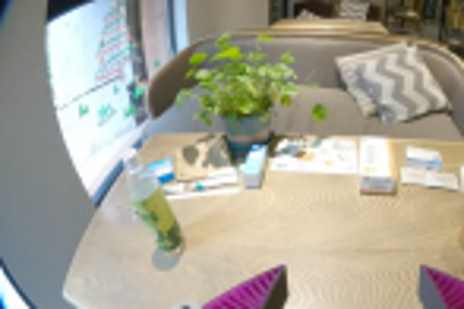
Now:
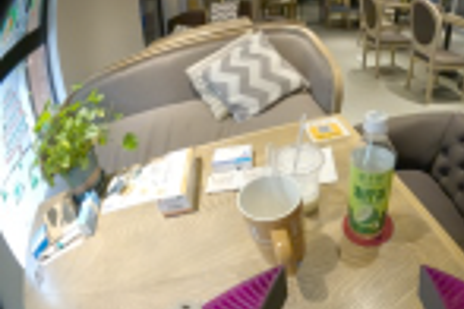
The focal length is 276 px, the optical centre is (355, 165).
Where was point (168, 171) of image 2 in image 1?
[372, 153]
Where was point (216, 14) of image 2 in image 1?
[345, 10]
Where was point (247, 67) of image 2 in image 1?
[402, 76]
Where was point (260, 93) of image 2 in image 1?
[410, 103]
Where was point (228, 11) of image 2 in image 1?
[358, 11]
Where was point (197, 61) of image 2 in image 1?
[348, 54]
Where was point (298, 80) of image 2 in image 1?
[444, 101]
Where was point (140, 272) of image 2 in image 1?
[334, 237]
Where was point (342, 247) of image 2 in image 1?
out of view
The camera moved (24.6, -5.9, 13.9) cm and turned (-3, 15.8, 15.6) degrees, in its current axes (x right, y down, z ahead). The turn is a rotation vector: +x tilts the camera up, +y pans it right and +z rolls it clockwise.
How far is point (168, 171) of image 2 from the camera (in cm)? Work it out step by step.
In image 1: (372, 153)
Lens distortion: too large to triangulate
Depth ≈ 48.9 cm
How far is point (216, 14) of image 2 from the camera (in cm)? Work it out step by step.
In image 1: (345, 10)
Lens distortion: too large to triangulate
Depth ≈ 305.9 cm
